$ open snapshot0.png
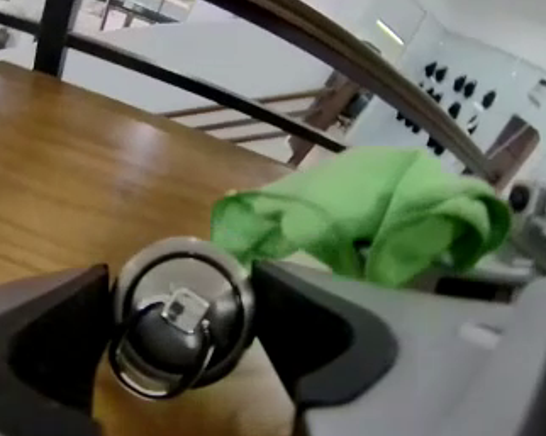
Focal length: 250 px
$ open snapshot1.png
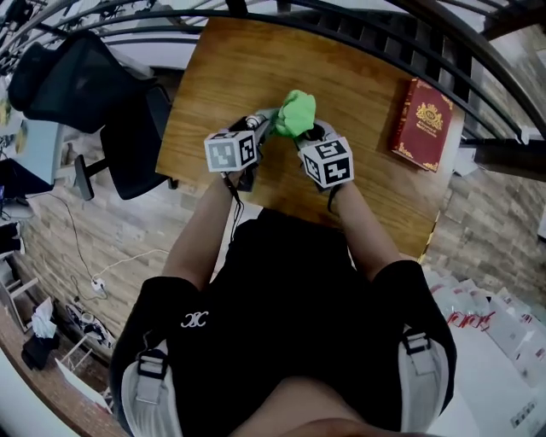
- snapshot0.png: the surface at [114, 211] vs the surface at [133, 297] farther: surface at [114, 211]
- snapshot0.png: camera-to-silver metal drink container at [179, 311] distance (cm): 8.1
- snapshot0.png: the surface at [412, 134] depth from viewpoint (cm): 336.8
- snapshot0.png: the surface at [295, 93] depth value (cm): 211.4
